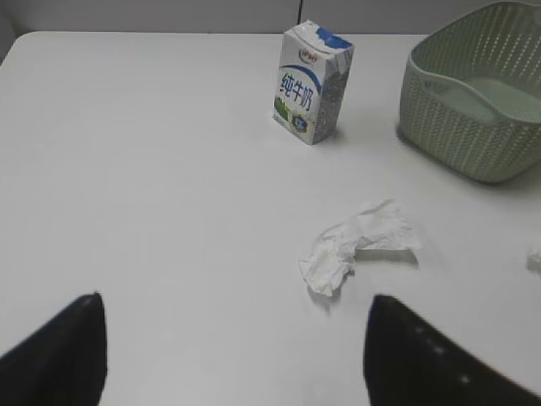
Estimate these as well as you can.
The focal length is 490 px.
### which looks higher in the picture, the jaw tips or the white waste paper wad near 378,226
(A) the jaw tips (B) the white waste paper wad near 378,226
B

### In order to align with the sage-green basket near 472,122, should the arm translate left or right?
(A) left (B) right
B

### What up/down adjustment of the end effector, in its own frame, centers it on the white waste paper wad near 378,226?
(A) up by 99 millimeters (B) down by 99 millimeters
B

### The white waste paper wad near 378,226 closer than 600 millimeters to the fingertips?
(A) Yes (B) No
A

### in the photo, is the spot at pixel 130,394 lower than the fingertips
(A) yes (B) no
A

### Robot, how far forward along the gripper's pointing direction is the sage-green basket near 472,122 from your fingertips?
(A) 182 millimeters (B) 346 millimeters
B

